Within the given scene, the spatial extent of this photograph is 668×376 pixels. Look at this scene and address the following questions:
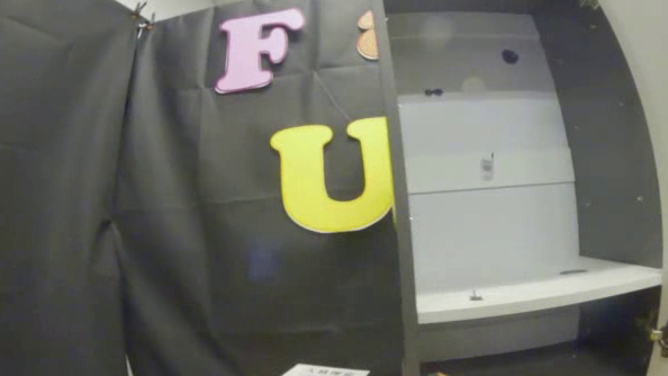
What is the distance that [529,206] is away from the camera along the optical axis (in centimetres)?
67.4

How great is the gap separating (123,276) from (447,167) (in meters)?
1.07

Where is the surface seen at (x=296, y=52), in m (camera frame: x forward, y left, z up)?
(1.168, 0.134, 0.537)

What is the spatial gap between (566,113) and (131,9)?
1659 millimetres

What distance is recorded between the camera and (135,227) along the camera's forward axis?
3.475 ft

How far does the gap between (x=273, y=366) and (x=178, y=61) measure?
1251 millimetres

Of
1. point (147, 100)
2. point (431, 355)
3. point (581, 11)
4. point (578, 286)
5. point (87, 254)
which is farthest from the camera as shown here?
point (147, 100)

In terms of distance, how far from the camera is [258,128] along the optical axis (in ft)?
3.64

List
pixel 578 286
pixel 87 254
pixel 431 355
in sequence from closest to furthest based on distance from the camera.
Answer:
pixel 578 286 < pixel 431 355 < pixel 87 254

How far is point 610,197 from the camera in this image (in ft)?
1.72

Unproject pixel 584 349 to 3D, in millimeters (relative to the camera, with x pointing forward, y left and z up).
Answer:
(539, -518, -373)

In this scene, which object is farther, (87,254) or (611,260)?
(87,254)

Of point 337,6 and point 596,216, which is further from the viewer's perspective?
point 337,6

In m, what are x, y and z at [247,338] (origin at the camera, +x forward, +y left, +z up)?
(0.995, 0.271, -0.520)

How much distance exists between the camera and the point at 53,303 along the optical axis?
717mm

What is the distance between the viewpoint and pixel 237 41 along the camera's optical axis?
3.913ft

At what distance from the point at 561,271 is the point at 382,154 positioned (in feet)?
1.98

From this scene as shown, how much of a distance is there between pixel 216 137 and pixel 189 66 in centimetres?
36.0

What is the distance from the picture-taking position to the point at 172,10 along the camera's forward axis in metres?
2.17

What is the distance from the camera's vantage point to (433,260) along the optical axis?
694 mm

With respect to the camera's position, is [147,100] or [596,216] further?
[147,100]

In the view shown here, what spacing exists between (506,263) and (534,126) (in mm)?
347

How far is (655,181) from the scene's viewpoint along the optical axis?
14.98 inches
